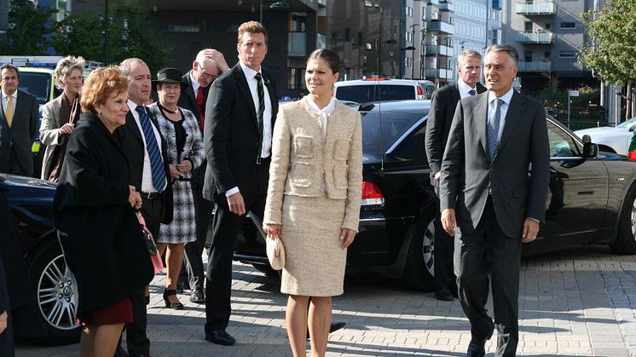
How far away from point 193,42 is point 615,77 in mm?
28160

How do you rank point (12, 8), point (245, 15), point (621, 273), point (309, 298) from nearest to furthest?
point (309, 298)
point (621, 273)
point (12, 8)
point (245, 15)

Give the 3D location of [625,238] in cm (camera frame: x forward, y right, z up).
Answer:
(1142, 327, -64)

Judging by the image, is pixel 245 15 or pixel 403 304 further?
pixel 245 15

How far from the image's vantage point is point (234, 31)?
65.4m

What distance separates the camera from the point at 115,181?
18.4 feet

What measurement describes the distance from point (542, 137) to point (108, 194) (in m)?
2.58

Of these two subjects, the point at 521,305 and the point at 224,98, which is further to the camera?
the point at 521,305

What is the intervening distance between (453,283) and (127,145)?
3696 millimetres

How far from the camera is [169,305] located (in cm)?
861

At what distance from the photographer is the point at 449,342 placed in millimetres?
7359

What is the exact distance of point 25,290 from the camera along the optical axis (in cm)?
419

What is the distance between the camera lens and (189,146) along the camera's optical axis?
28.2ft

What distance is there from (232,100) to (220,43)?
5922cm

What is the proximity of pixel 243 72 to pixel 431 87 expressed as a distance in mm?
16582

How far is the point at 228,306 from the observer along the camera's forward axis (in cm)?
730

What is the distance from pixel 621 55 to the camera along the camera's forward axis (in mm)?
46188

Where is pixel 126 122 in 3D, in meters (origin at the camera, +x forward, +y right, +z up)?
(6.86, -1.22, 0.36)

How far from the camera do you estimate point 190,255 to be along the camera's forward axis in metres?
8.99

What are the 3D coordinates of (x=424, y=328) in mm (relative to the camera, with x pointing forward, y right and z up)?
(7902, 781, -1104)

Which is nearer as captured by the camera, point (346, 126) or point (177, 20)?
point (346, 126)

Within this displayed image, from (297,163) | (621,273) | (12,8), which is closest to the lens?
(297,163)

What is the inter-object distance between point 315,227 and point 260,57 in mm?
1756
